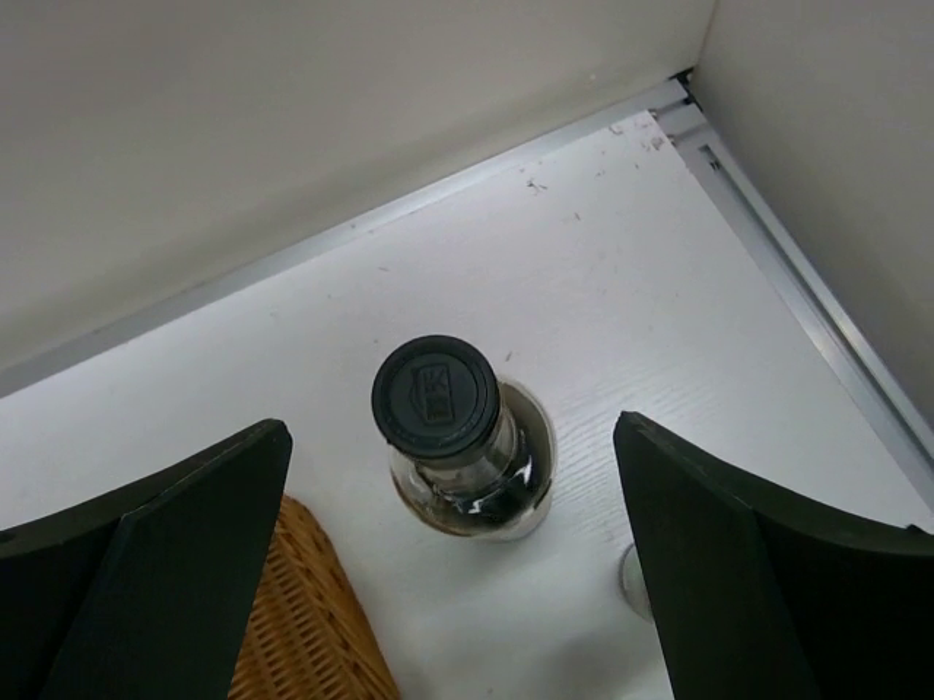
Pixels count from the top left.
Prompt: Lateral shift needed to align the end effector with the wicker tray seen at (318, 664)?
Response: Left by 0.085 metres

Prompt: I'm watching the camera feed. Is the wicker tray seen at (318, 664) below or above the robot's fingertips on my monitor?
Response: Below

